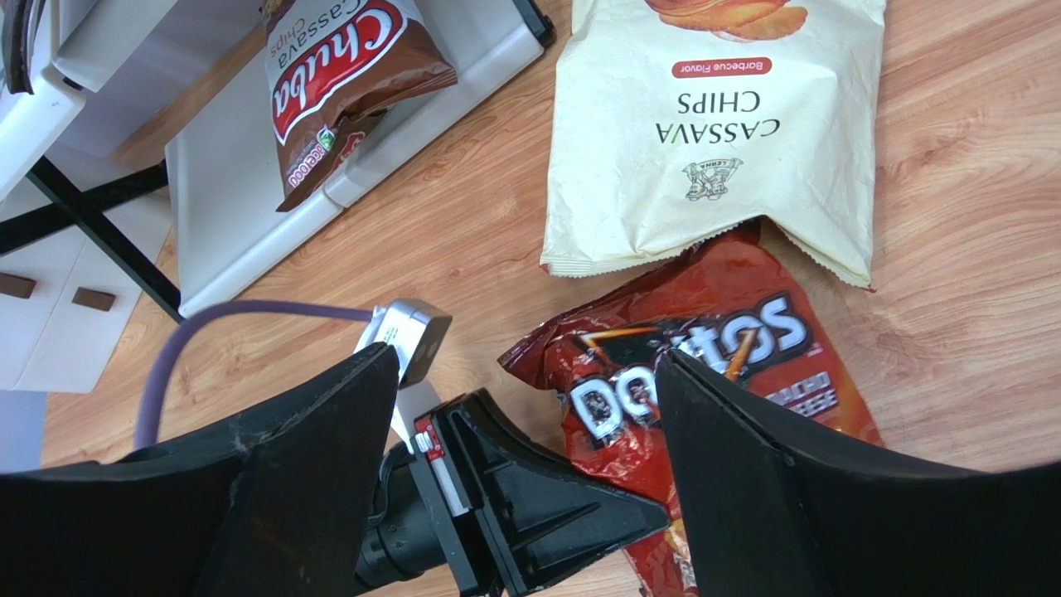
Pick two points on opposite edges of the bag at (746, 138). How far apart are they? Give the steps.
Real size ≈ 17.3 cm
Edge pixels: (553, 132), (874, 143)
Apparent size = √((874 − 553)² + (143 − 132)²) = 321 px
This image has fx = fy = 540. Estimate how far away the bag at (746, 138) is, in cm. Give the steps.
Distance = focal length × real size ÷ apparent size = 540 × 17.3 ÷ 321 = 29.1 cm
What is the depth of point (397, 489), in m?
0.27
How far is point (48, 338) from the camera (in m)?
0.61
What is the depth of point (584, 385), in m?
0.28
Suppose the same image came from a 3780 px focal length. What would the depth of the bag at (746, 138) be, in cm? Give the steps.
Distance = focal length × real size ÷ apparent size = 3780 × 17.3 ÷ 321 = 203.7 cm
